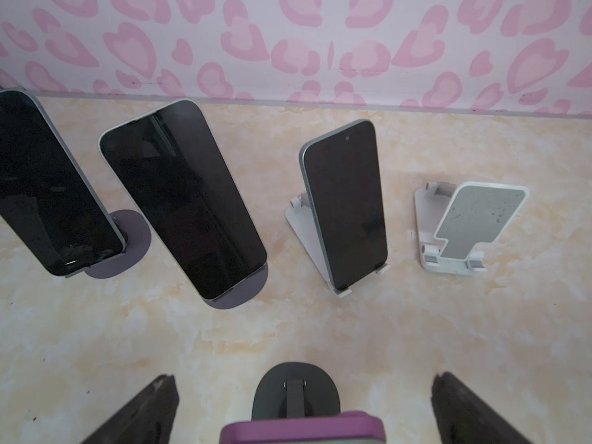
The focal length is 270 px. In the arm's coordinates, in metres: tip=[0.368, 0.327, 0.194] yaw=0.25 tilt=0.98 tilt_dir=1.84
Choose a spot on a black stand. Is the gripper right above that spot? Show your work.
Black stand: at (297, 392)
Going straight down, the gripper lands at: (305, 396)
Offset right in the picture ≈ -0.007 m
Offset up in the picture ≈ 0.003 m
Picture right, in the arm's axes = (cos(yaw), sin(yaw)) = (cos(0.25), sin(0.25)) = (0.969, 0.247)
Picture up, in the arm's axes = (-sin(yaw), cos(yaw)) = (-0.247, 0.969)
Move = offset right × picture right + offset up × picture up = -0.007 × (0.969, 0.247) + 0.003 × (-0.247, 0.969) = (-0.008, 0.001) m
New position = tip + move = (0.368, 0.327) + (-0.008, 0.001) = (0.360, 0.328) m
Distance to move = √((-0.008)² + 0.001²) = 0.008 m
Lined up (within 0.02 m)? 0.008 < 0.02, so yes
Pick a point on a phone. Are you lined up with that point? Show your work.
Phone: at (0, 139)
Going straight down, the gripper lands at: (305, 396)
Offset right in the picture ≈ -0.241 m
Offset up in the picture ≈ 0.161 m
Picture right, in the arm's axes = (cos(yaw), sin(yaw)) = (cos(0.25), sin(0.25)) = (0.969, 0.247)
Picture up, in the arm's axes = (-sin(yaw), cos(yaw)) = (-0.247, 0.969)
Move = offset right × picture right + offset up × picture up = -0.241 × (0.969, 0.247) + 0.161 × (-0.247, 0.969) = (-0.273, 0.096) m
New position = tip + move = (0.368, 0.327) + (-0.273, 0.096) = (0.095, 0.423) m
Distance to move = √((-0.273)² + 0.096²) = 0.289 m
Lined up (within 0.02 m)? 0.289 ≥ 0.02, so no
